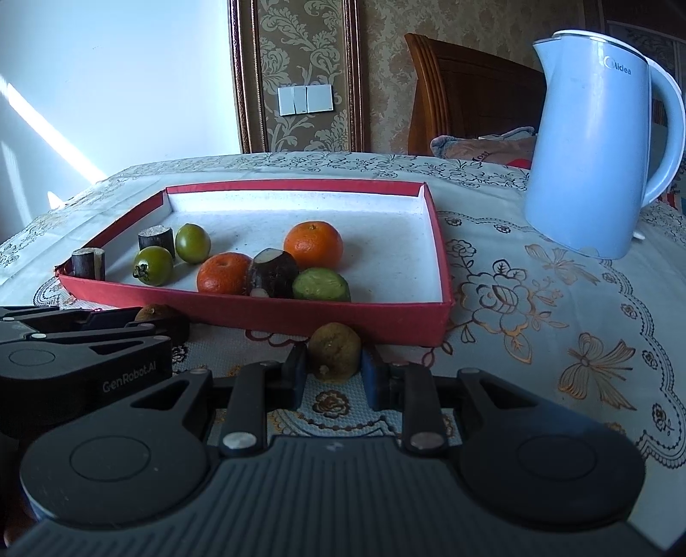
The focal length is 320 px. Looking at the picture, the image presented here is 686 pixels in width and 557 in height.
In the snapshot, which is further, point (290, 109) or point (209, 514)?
point (290, 109)

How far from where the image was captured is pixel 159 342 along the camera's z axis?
0.117 meters

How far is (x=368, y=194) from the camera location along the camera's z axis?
0.316 metres

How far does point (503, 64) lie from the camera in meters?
1.109

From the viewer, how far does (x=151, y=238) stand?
0.245 meters

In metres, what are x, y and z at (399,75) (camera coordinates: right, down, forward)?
(0.241, -0.725, 1.000)

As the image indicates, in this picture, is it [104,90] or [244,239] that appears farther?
[104,90]

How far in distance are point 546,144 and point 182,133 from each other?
911 mm

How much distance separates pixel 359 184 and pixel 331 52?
2.552ft

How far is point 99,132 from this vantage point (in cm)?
68.9

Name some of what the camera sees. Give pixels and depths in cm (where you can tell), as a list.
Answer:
- pale blue electric kettle (596, 142)
- small yellow-brown round fruit (335, 351): 13.2 cm
- table (558, 343): 16.3 cm

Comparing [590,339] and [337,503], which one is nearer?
[337,503]

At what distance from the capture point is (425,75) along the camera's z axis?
94.0cm

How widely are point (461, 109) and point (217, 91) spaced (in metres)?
0.863

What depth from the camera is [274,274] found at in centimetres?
18.2

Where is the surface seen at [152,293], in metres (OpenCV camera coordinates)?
(-0.118, 0.014, 0.184)

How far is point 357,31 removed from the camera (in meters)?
0.813

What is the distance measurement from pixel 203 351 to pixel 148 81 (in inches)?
35.74
